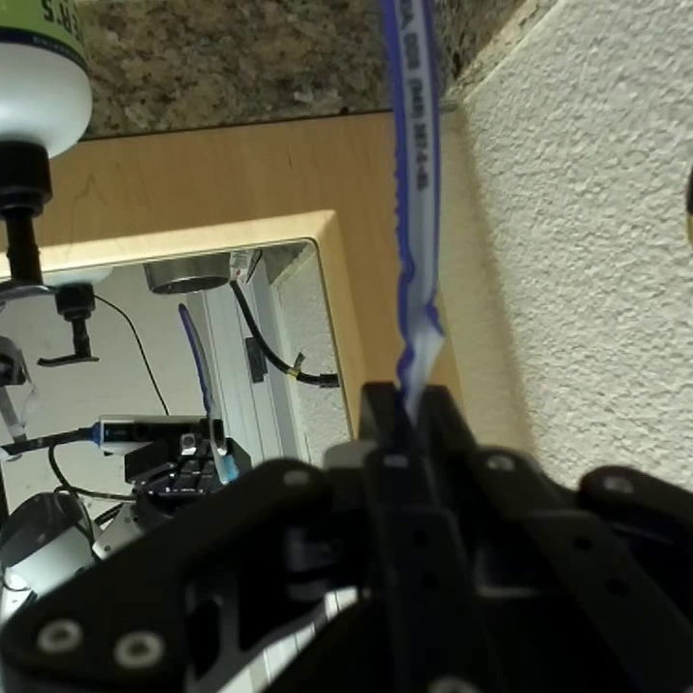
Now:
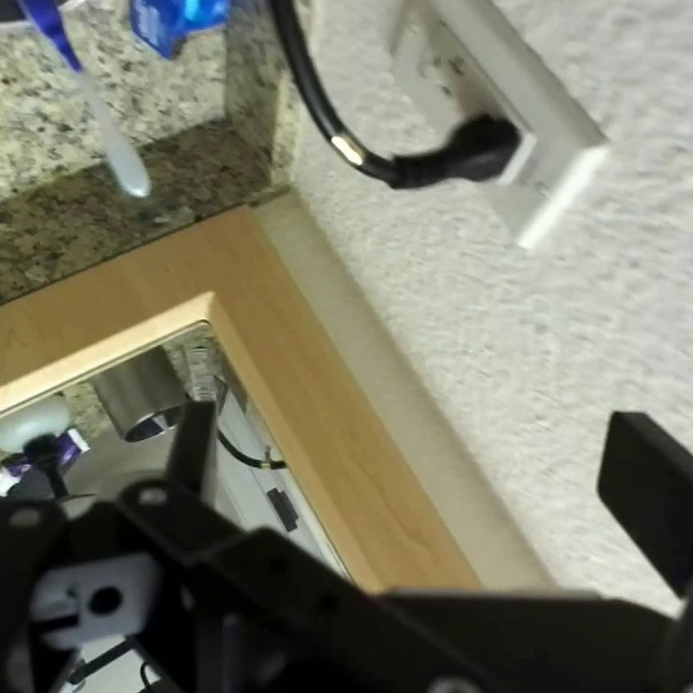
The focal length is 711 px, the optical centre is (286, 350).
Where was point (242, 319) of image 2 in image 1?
[357, 256]
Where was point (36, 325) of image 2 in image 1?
[122, 181]
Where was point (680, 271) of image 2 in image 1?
out of view
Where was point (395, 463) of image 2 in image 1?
hidden
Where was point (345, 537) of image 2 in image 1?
hidden
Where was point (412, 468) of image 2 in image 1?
hidden
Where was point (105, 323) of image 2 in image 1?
[202, 207]
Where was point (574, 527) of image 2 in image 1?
hidden
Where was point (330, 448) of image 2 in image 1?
hidden
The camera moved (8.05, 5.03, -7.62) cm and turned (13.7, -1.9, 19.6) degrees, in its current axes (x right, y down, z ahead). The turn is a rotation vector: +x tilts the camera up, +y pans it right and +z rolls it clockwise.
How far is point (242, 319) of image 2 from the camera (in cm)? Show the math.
Match in image 1: (357, 256)
Lens distortion: small
With the camera's turn undone = (357, 256) rotated by (-13.7, 1.9, -19.6) degrees = (373, 401)
Parallax in x = 373 − 242 = 131 px
Pixels from centre = 373 − 286 = 87 px
Depth = (focal length × move right − pixels from centre × move ahead) ÷ parallax = (711 × 8.05 − 87 × (-7.62)) ÷ 131 = (5723.55 − (-662.94)) ÷ 131 = 6386.49 ÷ 131 = 48.8 cm
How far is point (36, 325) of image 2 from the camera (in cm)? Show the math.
Match in image 1: (122, 181)
Lens distortion: small
With the camera's turn undone = (122, 181) rotated by (-13.7, 1.9, -19.6) degrees = (132, 410)
Parallax in x = 132 − 36 = 96 px
Pixels from centre = 132 − 286 = -154 px
Depth = (focal length × move right − pixels from centre × move ahead) ÷ parallax = (711 × 8.05 − (-154) × (-7.62)) ÷ 96 = (5723.55 − 1173.48) ÷ 96 = 4550.07 ÷ 96 = 47.4 cm
